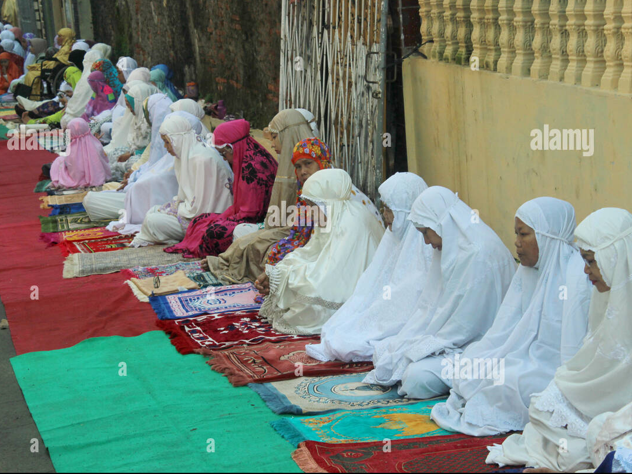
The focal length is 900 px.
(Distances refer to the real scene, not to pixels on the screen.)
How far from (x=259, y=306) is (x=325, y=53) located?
2.32 meters

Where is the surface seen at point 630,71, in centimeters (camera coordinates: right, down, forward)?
(130, -68, 374)

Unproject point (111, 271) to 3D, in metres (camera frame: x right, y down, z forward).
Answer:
(-1.49, 0.25, 6.52)

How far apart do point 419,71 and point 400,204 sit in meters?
1.56

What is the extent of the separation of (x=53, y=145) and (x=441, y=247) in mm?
8411

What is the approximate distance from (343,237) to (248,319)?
77 cm

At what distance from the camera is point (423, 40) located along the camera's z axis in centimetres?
595

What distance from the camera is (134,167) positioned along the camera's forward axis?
28.2 ft

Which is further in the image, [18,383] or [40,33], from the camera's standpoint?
[40,33]

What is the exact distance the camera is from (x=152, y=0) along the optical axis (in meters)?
12.2

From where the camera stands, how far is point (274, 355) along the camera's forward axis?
4.70 meters

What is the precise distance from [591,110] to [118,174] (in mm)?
6270

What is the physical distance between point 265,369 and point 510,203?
1576 millimetres

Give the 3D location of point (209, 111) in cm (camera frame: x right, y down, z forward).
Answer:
(-118, -139, 994)

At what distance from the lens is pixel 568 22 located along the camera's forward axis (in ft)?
13.5

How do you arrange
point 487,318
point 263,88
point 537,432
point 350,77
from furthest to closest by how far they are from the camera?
point 263,88 > point 350,77 > point 487,318 > point 537,432

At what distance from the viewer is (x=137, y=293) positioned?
234 inches

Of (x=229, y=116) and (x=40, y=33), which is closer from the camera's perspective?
(x=229, y=116)

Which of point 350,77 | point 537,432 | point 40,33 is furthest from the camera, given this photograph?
point 40,33

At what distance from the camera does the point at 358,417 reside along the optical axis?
3.85 meters

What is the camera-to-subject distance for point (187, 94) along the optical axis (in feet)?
35.8

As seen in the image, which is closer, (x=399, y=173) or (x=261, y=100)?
(x=399, y=173)

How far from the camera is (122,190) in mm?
8301
